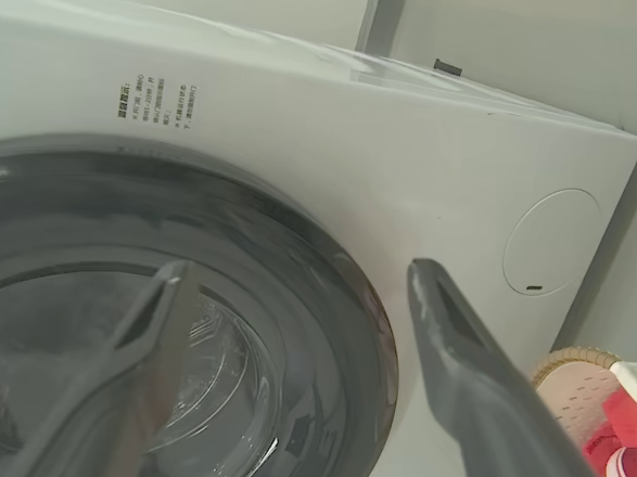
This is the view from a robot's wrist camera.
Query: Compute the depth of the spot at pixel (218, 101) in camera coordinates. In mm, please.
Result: Close to 380 mm.
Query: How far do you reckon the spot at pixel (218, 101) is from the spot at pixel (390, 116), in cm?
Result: They're about 13.0 cm apart.
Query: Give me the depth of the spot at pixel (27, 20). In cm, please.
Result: About 33.2 cm from the camera.
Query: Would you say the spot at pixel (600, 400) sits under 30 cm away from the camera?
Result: no
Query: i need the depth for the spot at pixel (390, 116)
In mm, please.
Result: About 418 mm from the camera.
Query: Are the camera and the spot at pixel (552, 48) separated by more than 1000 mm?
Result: no
